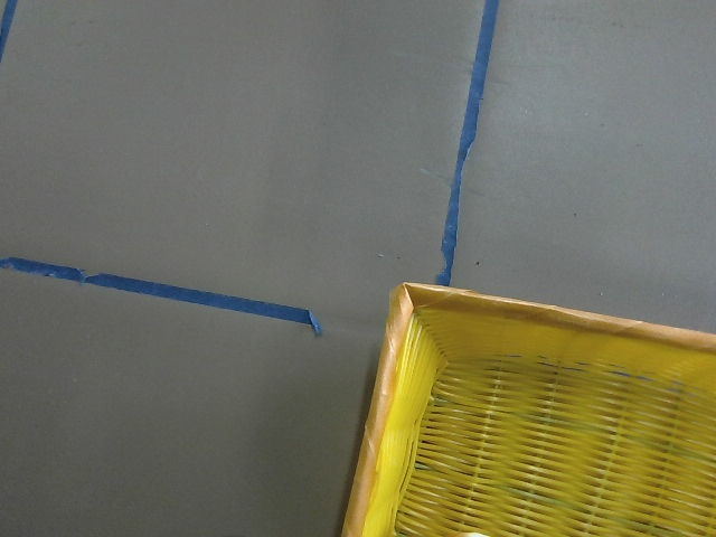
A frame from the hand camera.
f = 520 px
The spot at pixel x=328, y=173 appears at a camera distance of 0.39 m.
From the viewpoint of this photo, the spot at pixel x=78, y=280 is 0.40 m away.
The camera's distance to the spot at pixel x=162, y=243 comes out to 0.40 m.
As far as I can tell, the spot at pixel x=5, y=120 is 0.43 m from the camera.
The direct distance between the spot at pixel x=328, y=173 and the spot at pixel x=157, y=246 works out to 0.14 m.
